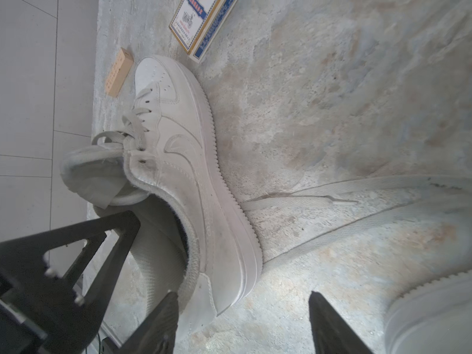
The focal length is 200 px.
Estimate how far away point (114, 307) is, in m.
0.39
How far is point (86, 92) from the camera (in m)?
0.47
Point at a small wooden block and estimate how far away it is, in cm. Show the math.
Pixel: (118, 71)
Endpoints: (108, 95), (128, 52)
Apparent span = sqrt((128 - 108)^2 + (95 - 52)^2) = 47 px
True span ≈ 8.2 cm
Depth = focal length * true span / apparent span = 200 * 8.2 / 47 = 34.9 cm
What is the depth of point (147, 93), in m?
0.21
